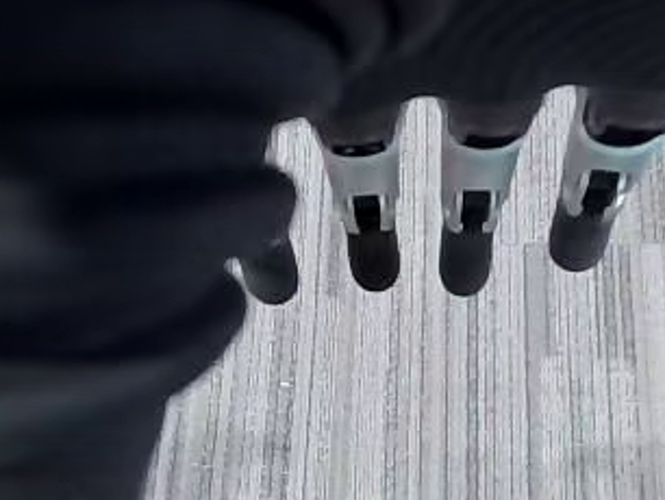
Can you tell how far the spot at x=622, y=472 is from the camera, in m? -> 0.587
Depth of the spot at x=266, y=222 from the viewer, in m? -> 0.077
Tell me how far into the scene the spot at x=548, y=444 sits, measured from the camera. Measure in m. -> 0.602
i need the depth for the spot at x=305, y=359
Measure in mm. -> 655
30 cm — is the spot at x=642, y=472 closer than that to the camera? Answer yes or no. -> no
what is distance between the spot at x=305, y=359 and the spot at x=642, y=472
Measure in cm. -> 32.8
